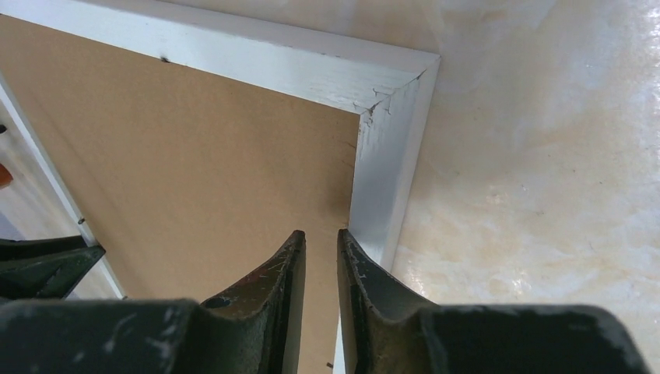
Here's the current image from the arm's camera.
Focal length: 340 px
The distance from the camera to the spot at 131,149 comes out to 24.8cm.
The depth at the spot at 205,212 is 24.6cm.
Of the spot at 144,36 and the spot at 136,195, the camera is farther from the spot at 136,195.
